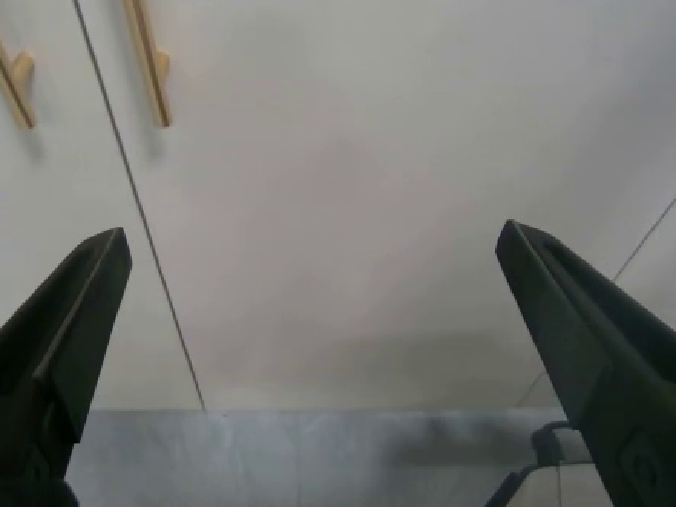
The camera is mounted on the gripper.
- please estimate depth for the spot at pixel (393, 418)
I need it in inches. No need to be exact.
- About 31 inches
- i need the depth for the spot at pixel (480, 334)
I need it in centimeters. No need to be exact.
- About 56 centimeters
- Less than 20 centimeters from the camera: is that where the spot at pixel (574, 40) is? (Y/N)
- N
